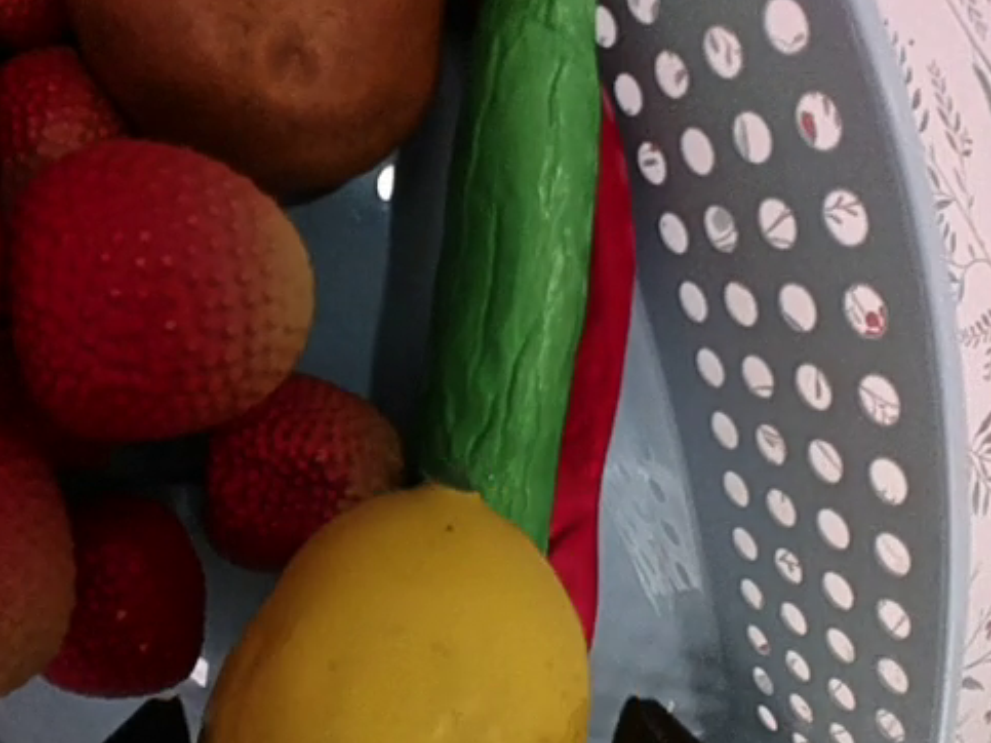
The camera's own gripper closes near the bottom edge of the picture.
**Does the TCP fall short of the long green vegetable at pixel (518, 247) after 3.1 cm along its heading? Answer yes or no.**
yes

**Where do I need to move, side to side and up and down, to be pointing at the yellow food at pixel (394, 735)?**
left: 0.1 cm, up: 1.7 cm

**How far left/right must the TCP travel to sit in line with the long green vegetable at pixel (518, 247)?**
right: 1.8 cm

